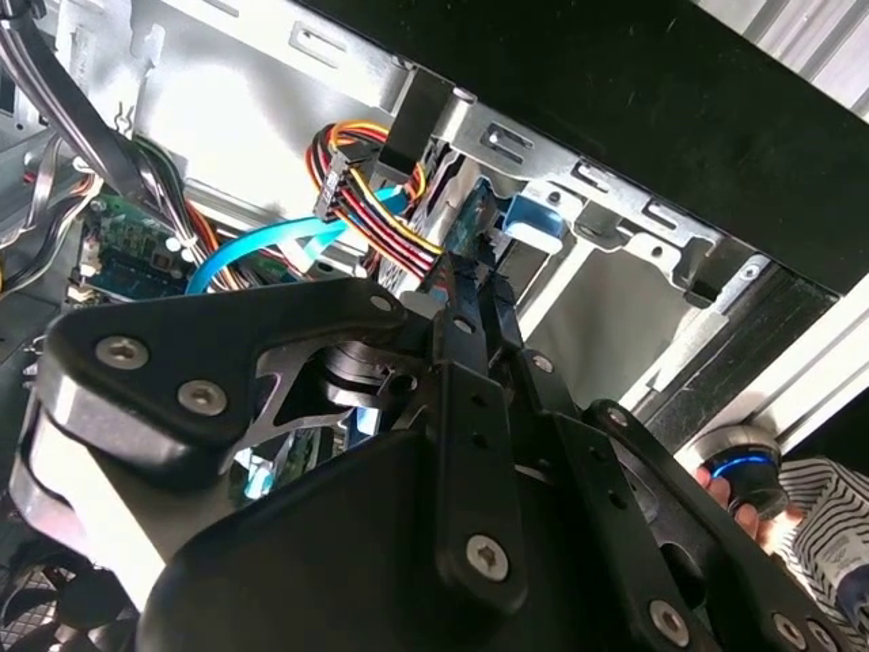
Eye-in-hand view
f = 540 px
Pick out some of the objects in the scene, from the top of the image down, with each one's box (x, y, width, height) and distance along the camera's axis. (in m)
1. black cable bundle: [0, 0, 143, 198], 0.147 m
2. multicolored wire bundle: [306, 121, 137, 157], 0.152 m
3. multicolored wire bundle: [133, 136, 114, 153], 0.225 m
4. multicolored wire bundle: [0, 174, 103, 125], 0.285 m
5. blue flat cable: [186, 187, 221, 108], 0.197 m
6. green circuit board: [100, 197, 72, 64], 0.298 m
7. blue flat cable: [303, 223, 45, 38], 0.248 m
8. black cooling fan: [0, 539, 137, 113], 0.328 m

